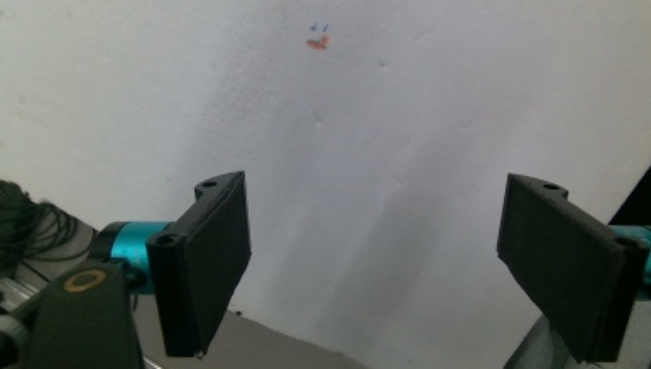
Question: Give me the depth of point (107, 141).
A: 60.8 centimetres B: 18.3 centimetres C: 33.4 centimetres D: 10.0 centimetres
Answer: B

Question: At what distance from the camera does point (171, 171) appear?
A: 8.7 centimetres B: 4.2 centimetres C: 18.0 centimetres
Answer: C

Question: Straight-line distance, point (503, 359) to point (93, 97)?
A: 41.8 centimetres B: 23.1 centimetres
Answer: B

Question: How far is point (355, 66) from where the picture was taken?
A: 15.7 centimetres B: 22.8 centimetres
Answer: A

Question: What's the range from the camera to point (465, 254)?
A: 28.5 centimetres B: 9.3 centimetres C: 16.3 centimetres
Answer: C

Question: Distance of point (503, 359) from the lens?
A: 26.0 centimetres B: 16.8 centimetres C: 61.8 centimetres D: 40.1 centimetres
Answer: B

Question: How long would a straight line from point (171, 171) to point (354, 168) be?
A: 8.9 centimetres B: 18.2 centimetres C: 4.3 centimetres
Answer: A

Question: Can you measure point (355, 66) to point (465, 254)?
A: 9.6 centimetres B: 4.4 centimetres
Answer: A

